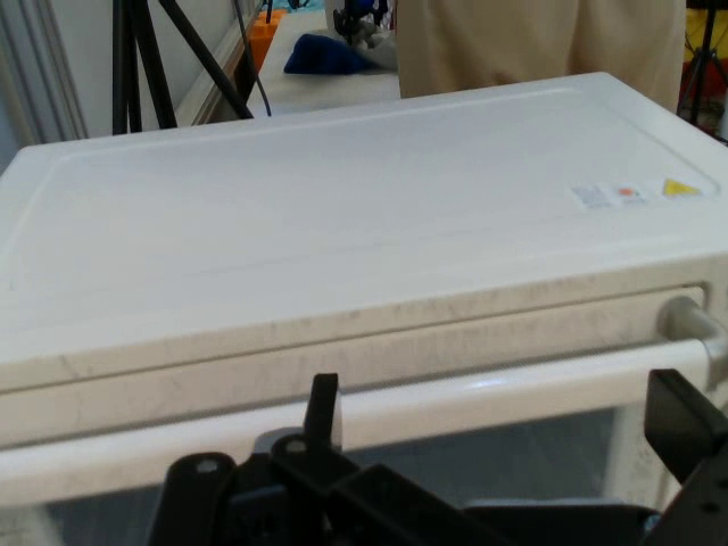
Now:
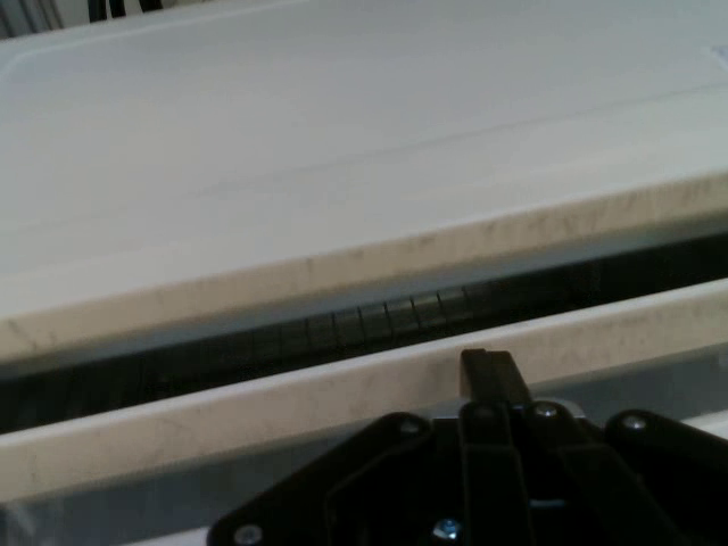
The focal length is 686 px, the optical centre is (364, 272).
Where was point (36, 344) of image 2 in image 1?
[78, 375]
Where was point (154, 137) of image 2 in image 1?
[166, 231]
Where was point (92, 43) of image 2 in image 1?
[117, 152]
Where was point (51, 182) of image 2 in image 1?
[89, 261]
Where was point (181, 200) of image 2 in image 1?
[185, 279]
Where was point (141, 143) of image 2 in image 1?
[157, 236]
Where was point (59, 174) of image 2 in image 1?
[95, 256]
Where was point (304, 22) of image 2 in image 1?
[285, 146]
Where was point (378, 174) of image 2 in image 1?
[327, 267]
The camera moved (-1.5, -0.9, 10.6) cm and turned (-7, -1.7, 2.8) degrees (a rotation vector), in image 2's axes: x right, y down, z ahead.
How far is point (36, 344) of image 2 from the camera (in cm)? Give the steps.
Same point in image 1: (78, 375)
Lens distortion: small
Corrected for the turn = (78, 375) rotated by (7, 1.7, -2.8) degrees = (108, 303)
Shift in x = 108 - 36 = 72 px
Pixels from centre = 108 - 364 = -256 px
Depth = (focal length × move right - pixels from centre × move ahead) / shift = (686 × (-1.5) - (-256) × 10.6) / 72 = (-1029 - (-2713.6)) / 72 = 1684.6 / 72 = 23.4 cm
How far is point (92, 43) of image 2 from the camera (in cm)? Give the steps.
Same point in image 1: (117, 152)
Lens distortion: small
Corrected for the turn = (117, 152) rotated by (7, 1.7, -2.8) degrees = (125, 77)
Shift in y = 77 - 43 = 34 px
Pixels from centre = 77 - 272 = -195 px
Depth = (focal length × move down - pixels from centre × move ahead) / shift = (686 × (-0.9) - (-195) × 10.6) / 34 = (-617.4 - (-2067)) / 34 = 1449.6 / 34 = 42.6 cm
